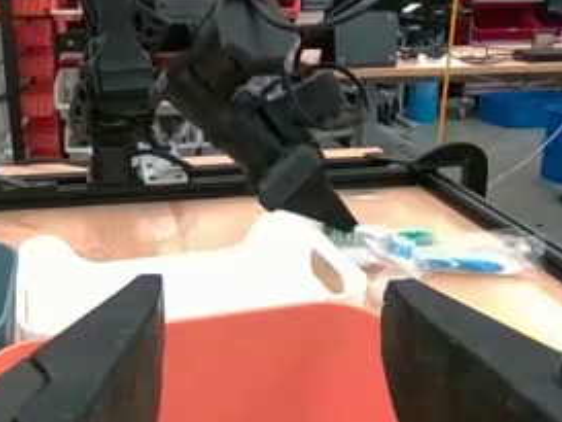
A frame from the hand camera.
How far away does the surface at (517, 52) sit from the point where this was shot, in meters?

It's 2.66 metres away.

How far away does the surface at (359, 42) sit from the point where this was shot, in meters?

It's 2.27 metres away.

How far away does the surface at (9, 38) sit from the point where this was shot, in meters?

It's 2.41 metres away.

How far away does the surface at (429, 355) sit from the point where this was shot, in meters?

It's 0.09 metres away.

